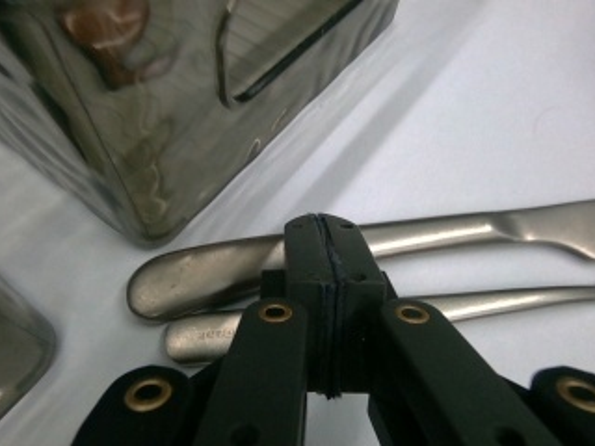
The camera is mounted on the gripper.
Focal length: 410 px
Q1. How far into the scene is the knife at [409, 238], counting from the camera?
A1. Looking through the camera, the knife at [409, 238] is about 12.5 centimetres away.

Q2. How far into the scene is point [41, 229], counting from the camera?
A2. Looking through the camera, point [41, 229] is about 11.8 centimetres away.

Q3. How far into the scene is point [408, 270], counting from the camera?
A3. Looking through the camera, point [408, 270] is about 12.2 centimetres away.

Q4. How far into the scene is point [38, 205], counting from the camera?
A4. Looking through the camera, point [38, 205] is about 12.2 centimetres away.

Q5. How far into the scene is point [528, 88], counting from the camera?
A5. Looking through the camera, point [528, 88] is about 16.8 centimetres away.

Q6. How far into the scene is point [153, 324], counting from the camera?
A6. Looking through the camera, point [153, 324] is about 10.8 centimetres away.

